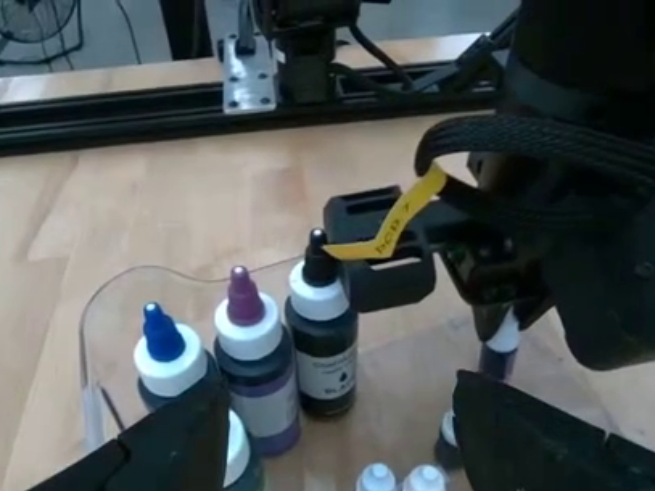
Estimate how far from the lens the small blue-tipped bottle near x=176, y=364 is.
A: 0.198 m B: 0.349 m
A
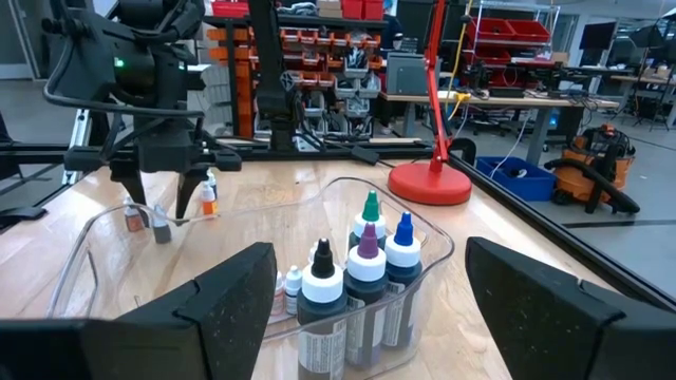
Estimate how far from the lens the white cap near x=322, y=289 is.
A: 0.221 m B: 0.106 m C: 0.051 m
A
